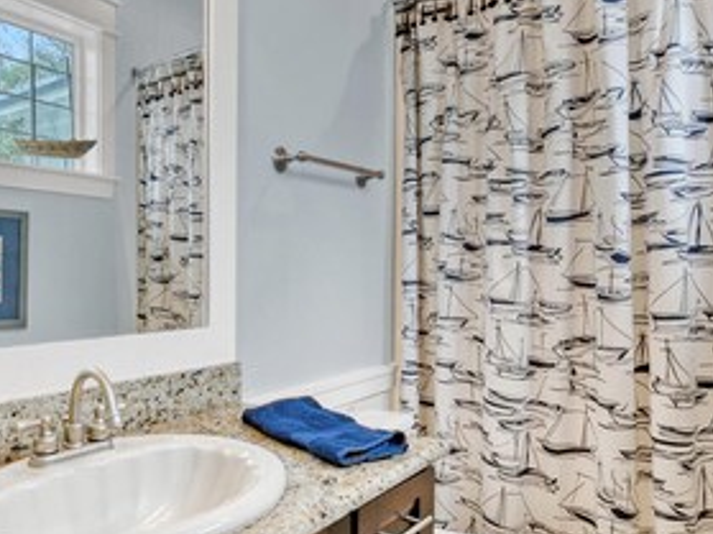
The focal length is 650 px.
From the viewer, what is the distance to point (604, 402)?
1.85 meters

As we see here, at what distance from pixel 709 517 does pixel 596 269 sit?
66 centimetres

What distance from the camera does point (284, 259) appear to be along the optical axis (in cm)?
169

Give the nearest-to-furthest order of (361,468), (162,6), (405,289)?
1. (361,468)
2. (162,6)
3. (405,289)

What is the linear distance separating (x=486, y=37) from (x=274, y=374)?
3.97ft

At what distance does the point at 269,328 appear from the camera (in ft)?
5.31

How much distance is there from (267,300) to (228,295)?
0.52ft

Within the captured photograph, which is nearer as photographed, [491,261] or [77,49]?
[77,49]

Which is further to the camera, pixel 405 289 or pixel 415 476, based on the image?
pixel 405 289

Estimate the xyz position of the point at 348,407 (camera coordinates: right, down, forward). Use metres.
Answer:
(-0.04, 0.42, 1.94)

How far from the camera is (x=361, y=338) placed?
80.3 inches

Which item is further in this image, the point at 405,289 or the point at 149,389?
the point at 405,289

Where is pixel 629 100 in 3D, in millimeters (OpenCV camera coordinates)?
(693, -433, 1852)

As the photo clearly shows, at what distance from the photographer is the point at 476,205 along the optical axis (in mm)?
2098

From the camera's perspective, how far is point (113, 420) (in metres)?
0.93

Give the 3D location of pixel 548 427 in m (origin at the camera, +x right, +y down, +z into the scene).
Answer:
(0.52, 0.46, 1.97)

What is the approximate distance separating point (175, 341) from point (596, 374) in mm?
1145

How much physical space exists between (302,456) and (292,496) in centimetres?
19

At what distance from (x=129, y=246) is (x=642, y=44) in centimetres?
142

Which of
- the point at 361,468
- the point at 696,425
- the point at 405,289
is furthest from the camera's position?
the point at 405,289

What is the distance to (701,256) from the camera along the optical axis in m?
1.76

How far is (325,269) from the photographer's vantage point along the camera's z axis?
6.10 feet

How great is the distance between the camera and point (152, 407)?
4.11ft
